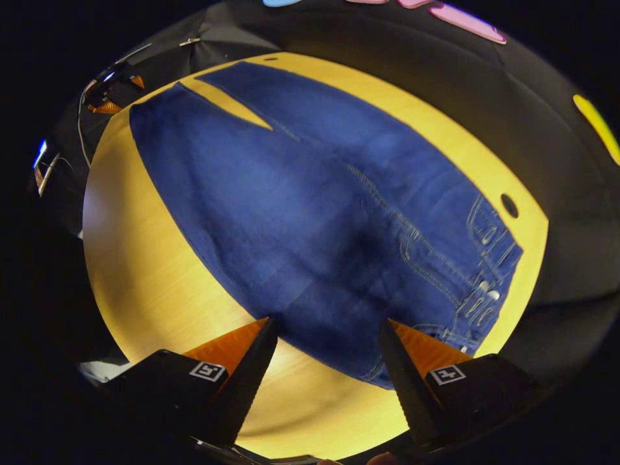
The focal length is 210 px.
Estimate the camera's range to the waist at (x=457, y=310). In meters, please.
0.155 meters

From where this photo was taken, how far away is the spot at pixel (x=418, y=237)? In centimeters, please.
18.6 centimeters

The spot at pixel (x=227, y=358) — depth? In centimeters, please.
8.3 centimeters

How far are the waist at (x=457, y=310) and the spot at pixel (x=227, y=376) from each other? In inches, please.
8.1 inches

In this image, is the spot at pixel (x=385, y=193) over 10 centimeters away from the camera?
yes

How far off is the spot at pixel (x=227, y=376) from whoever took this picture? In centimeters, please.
6.5 centimeters

